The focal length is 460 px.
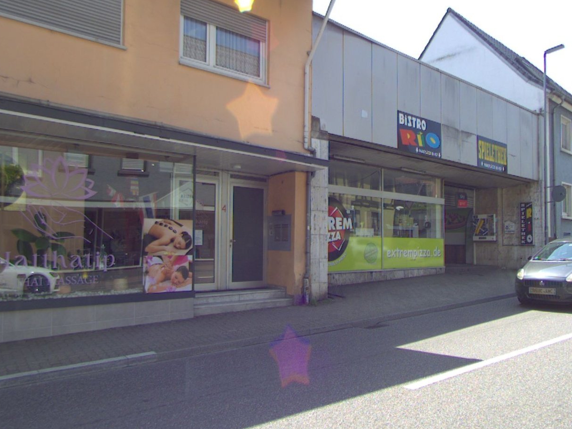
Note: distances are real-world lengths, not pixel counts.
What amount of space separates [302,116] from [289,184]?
4.69 ft

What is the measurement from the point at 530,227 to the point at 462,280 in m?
6.41

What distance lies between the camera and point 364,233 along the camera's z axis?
1329 centimetres

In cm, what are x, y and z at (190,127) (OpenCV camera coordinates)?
(-169, -149, 825)

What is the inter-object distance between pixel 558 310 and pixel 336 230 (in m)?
5.54

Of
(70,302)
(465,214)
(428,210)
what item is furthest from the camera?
(465,214)

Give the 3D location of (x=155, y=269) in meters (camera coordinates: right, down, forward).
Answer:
(-2.18, 0.90, 7.76)

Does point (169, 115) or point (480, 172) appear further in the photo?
point (480, 172)

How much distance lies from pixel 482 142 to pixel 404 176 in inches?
108

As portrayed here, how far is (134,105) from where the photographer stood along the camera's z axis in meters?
7.70

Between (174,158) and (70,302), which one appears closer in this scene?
(70,302)

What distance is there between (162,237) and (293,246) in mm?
2929

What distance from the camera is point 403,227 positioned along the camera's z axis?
49.7 ft

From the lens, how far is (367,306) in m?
9.25

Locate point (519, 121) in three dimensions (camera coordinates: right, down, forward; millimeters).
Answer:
(8594, -3279, 17003)

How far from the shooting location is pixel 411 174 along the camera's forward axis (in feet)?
52.8

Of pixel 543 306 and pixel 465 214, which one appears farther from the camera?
pixel 465 214

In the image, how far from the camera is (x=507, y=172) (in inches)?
646

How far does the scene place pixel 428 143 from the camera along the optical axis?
13.1 meters

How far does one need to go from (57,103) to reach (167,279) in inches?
123

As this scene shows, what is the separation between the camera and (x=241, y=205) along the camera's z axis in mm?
10211

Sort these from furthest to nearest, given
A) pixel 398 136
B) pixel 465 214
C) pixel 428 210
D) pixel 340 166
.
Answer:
pixel 465 214, pixel 428 210, pixel 340 166, pixel 398 136

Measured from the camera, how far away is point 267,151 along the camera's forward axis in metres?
8.52
